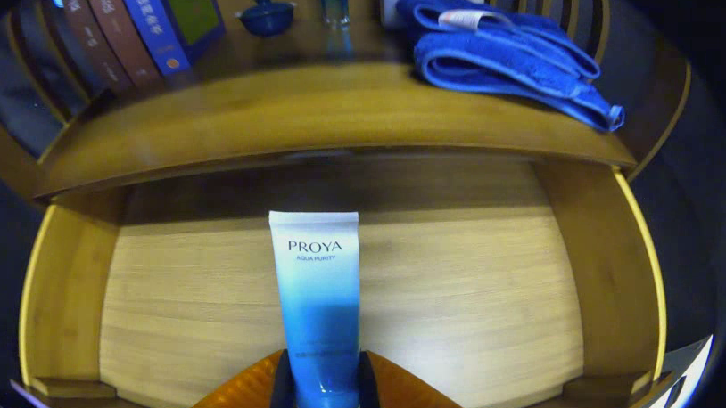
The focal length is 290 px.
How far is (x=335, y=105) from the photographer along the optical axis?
0.184m

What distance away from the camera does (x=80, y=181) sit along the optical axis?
148 millimetres

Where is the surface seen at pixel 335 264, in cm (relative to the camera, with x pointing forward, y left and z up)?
(12.2, 1.1, -2.9)

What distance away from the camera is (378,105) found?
183 mm

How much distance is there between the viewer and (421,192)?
28.6 cm

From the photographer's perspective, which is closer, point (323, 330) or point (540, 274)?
point (323, 330)

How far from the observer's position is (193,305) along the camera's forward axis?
216 millimetres

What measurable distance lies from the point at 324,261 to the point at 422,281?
0.141 meters

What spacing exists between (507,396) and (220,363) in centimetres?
25.3

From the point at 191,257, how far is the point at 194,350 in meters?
0.104

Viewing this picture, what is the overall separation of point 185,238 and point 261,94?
0.177 m

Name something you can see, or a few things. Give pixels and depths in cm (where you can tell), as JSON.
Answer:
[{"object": "folded towel", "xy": [499, 51], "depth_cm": 15.8}, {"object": "countertop", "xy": [285, 109], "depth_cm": 18.3}, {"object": "open drawer", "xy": [62, 300]}, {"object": "tube", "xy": [317, 309], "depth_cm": 11.8}, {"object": "books", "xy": [125, 15]}, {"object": "lidded pot", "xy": [267, 15]}]

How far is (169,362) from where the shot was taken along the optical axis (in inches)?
7.12

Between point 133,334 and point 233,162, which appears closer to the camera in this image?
point 233,162

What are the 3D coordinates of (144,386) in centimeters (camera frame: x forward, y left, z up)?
(16.1, 20.2, -19.1)

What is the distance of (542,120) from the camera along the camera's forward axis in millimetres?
176

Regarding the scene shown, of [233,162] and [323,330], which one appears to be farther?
[233,162]

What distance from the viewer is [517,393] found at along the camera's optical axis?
6.92 inches
